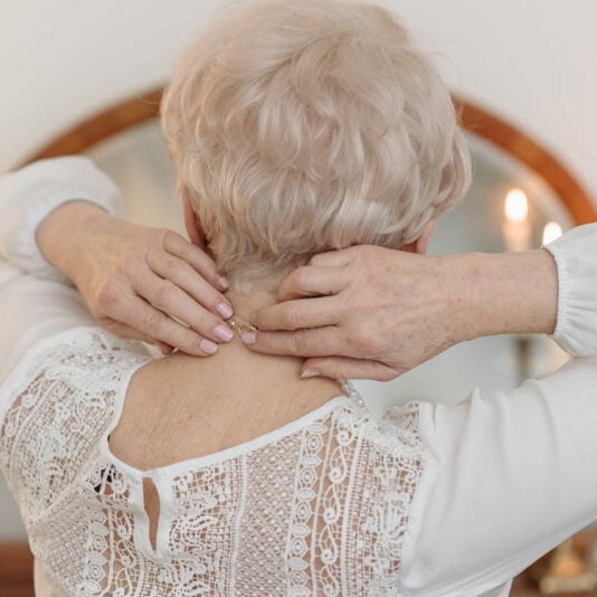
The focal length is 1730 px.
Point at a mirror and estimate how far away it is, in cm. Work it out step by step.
Position in the image: (451, 236)
Opposite edges: (85, 152), (548, 340)
Apparent size = √((548 − 85)² + (340 − 152)²) = 500 px
Physical size ≈ 46.8 cm
Distance = focal length × physical size / apparent size = 1730 × 46.8 / 500 = 161.9 cm
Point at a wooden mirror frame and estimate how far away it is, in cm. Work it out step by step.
Position in the image: (466, 115)
Opposite edges: (32, 155), (578, 182)
Apparent size = √((578 − 32)² + (182 − 155)²) = 547 px
Physical size ≈ 52.2 cm
Distance = focal length × physical size / apparent size = 1730 × 52.2 / 547 = 165.1 cm
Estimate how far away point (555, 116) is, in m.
1.733
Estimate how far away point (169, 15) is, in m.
1.674
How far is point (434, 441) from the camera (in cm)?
87.7
